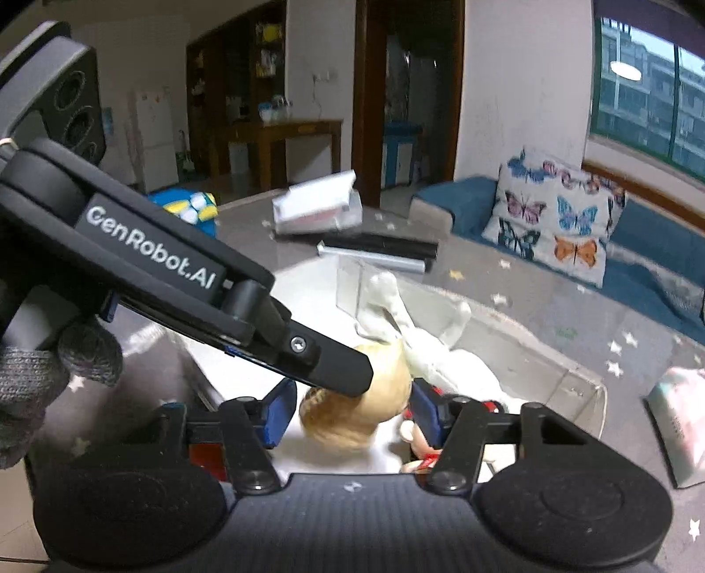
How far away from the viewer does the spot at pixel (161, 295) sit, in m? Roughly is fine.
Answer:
0.06 meters
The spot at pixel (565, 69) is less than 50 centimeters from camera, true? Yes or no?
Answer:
No
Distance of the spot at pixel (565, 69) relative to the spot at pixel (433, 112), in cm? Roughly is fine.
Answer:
226 centimeters
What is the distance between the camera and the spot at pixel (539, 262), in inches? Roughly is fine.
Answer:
49 inches
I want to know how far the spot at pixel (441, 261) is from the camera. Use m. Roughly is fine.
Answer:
0.49 meters
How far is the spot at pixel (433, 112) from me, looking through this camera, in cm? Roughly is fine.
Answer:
321 centimeters
